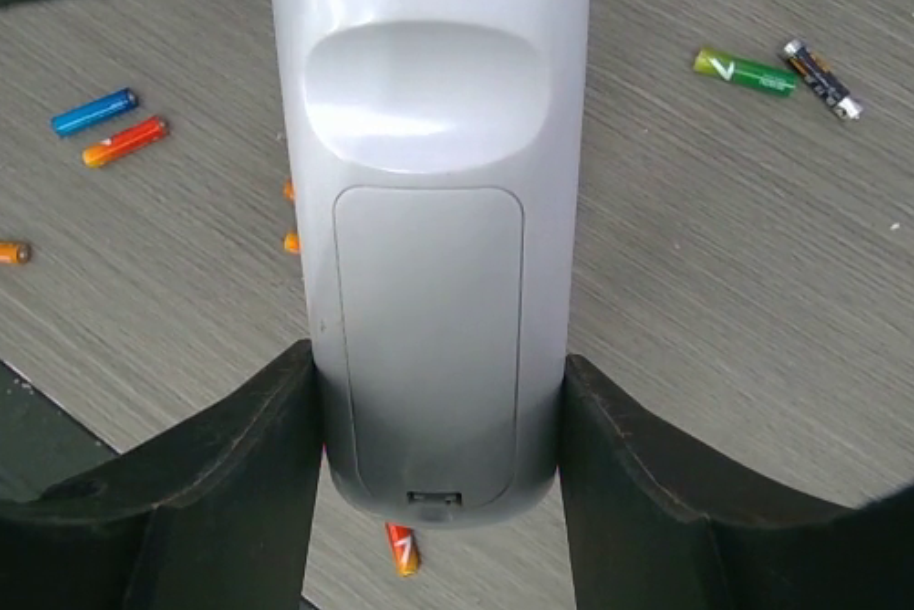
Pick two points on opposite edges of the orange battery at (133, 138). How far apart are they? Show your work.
Real size ≈ 4.3 cm
Endpoints: (86, 161), (165, 123)
Apparent size = sqrt((165 - 86)^2 + (161 - 123)^2) = 88 px
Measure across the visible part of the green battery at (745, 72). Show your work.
Real size ≈ 4.4 cm
Endpoints: (695, 58), (797, 87)
Apparent size = sqrt((797 - 695)^2 + (87 - 58)^2) = 106 px
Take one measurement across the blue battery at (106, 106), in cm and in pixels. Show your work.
Real size ≈ 4.5 cm
Endpoints: (53, 129), (136, 95)
Apparent size = sqrt((136 - 53)^2 + (129 - 95)^2) = 90 px
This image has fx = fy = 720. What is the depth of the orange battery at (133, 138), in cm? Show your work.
Depth = focal length * real size / apparent size = 720 * 4.3 / 88 = 35.2 cm
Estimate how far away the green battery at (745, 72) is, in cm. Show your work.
Depth = focal length * real size / apparent size = 720 * 4.4 / 106 = 29.9 cm
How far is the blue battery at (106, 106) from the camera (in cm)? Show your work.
Depth = focal length * real size / apparent size = 720 * 4.5 / 90 = 36.0 cm
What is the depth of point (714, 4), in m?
0.32
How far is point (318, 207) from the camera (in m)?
0.10
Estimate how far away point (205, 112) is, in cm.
34.7
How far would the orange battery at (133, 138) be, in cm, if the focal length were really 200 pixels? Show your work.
Depth = focal length * real size / apparent size = 200 * 4.3 / 88 = 9.8 cm
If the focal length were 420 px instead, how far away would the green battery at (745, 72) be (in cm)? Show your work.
Depth = focal length * real size / apparent size = 420 * 4.4 / 106 = 17.4 cm
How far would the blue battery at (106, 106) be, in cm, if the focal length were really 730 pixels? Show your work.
Depth = focal length * real size / apparent size = 730 * 4.5 / 90 = 36.5 cm
